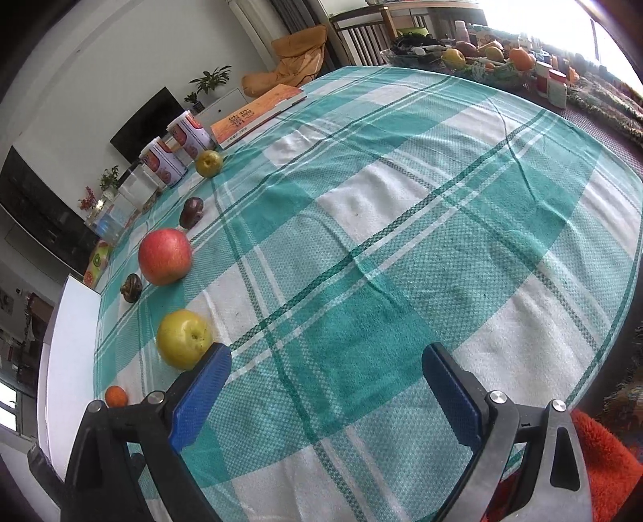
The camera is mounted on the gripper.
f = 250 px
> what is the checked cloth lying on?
on a table
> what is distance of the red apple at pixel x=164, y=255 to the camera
That's 21.5 cm.
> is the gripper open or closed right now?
The gripper is open, with a wide gap between its two fingers.
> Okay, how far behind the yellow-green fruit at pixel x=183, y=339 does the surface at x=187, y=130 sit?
About 23.5 cm further away.
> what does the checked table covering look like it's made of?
It looks like woven fabric.
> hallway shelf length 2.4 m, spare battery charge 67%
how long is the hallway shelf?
The hallway shelf is 2.4 m long.
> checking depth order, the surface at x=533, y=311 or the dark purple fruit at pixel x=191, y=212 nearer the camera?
Should be the surface at x=533, y=311.
